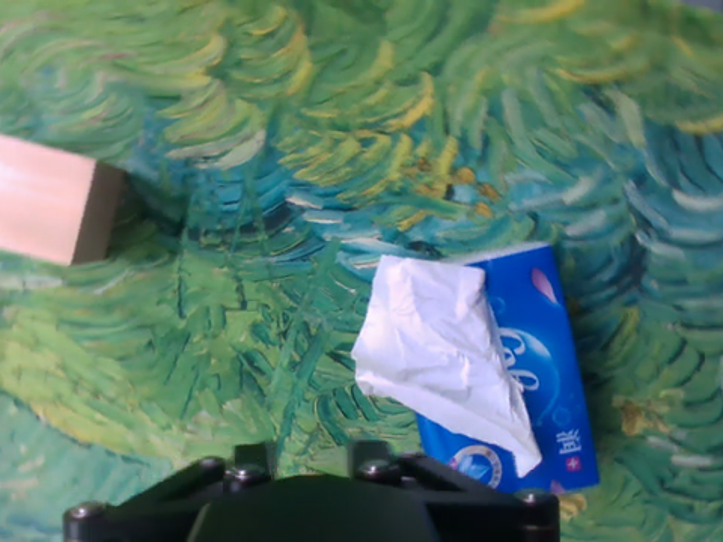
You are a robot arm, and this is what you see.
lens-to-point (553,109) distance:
427 millimeters
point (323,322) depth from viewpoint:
423 millimeters
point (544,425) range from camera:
390 millimeters
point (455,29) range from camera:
420 millimeters
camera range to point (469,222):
426 millimeters
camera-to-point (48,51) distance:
401 millimeters
